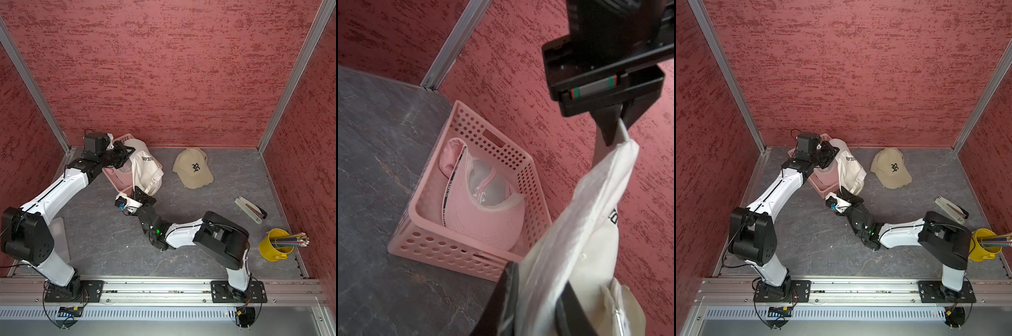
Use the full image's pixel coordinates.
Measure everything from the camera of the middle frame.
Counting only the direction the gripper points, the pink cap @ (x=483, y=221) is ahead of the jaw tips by 19.5 centimeters.
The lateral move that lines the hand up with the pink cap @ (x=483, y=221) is 8.7 centimeters to the left.
